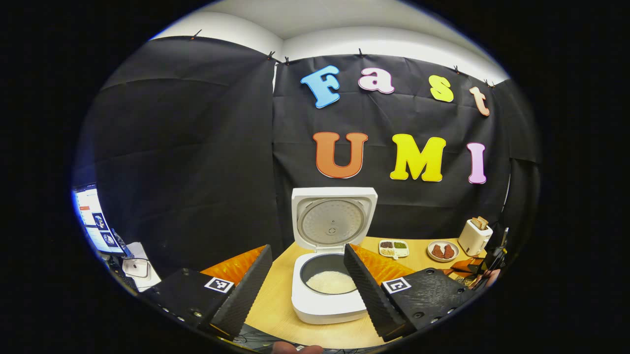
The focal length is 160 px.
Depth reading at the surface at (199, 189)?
591 millimetres

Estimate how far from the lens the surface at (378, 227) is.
817 millimetres

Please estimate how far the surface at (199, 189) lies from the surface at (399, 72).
1309 millimetres

